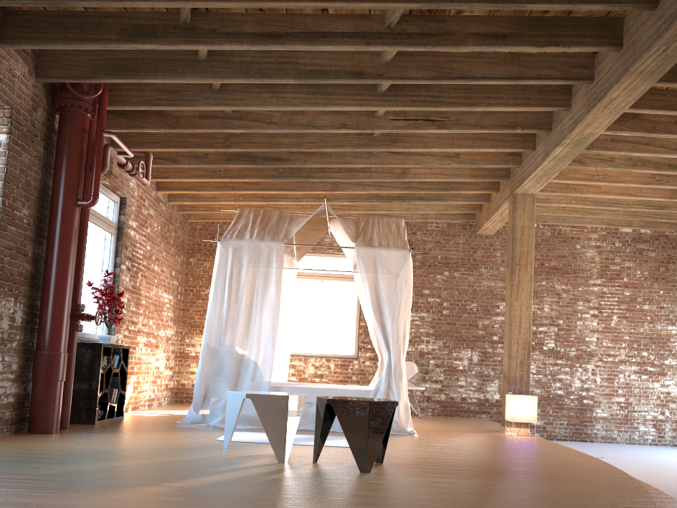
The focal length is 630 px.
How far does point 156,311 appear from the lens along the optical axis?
942 cm

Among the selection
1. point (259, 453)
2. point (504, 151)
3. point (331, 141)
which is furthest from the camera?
point (504, 151)

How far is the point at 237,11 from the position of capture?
5.23 meters

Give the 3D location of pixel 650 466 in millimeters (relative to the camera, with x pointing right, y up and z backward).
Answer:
(3906, -2638, -7566)

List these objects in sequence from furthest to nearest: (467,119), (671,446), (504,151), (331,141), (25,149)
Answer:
(671,446)
(504,151)
(331,141)
(467,119)
(25,149)

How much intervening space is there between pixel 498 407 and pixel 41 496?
8552 mm

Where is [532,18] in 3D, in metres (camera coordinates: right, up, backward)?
(1.55, 1.88, -5.21)

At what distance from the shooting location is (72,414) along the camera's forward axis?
6.50 m

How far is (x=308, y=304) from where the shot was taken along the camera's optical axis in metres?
10.8

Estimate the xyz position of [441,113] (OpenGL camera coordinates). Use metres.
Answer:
(1.10, 1.50, -6.93)

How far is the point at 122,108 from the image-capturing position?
6415mm

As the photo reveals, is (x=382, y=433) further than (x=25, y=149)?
No

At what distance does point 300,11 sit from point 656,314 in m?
8.43

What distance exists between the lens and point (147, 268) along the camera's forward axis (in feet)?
29.3

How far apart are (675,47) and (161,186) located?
6.81 meters

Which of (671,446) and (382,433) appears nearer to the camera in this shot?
(382,433)

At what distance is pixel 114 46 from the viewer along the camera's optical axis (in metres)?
5.24

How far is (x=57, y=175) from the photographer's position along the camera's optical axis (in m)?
5.93

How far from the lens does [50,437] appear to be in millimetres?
5320

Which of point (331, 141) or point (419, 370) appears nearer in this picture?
point (331, 141)

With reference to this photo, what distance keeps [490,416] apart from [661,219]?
4271mm

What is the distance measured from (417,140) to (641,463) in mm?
4961

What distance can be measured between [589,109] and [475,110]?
1.40m
